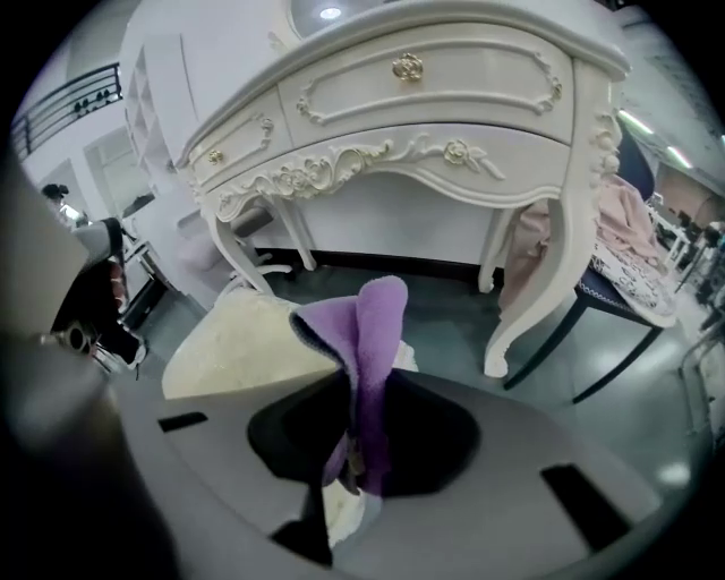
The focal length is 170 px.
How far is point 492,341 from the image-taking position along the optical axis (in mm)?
401

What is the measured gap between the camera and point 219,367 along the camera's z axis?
0.537 feet

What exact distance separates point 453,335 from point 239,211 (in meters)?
0.783

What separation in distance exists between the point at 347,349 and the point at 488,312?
74.1 centimetres

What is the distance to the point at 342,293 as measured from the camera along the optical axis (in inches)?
33.58

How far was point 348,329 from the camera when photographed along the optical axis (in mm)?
102

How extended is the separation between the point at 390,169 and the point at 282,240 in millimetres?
1002

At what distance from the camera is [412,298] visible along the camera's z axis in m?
0.748

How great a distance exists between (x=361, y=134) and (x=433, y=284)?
2.323 ft

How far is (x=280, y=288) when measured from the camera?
0.976 metres

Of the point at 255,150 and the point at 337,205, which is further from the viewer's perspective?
the point at 337,205

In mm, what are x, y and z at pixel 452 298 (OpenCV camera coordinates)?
(379, 54, 706)

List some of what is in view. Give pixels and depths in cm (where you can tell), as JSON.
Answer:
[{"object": "cloth", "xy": [380, 330], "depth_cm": 9.5}, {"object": "seat", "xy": [238, 339], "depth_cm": 19.2}, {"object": "white carved dressing table", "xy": [431, 102]}, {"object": "dark-legged chair", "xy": [605, 290]}]

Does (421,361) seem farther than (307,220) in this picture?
No

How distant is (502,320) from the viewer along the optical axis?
1.198 feet

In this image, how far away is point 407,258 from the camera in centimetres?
80.0

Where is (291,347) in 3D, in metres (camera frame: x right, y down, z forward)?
(-0.085, 0.069, 0.177)

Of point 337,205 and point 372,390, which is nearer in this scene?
point 372,390
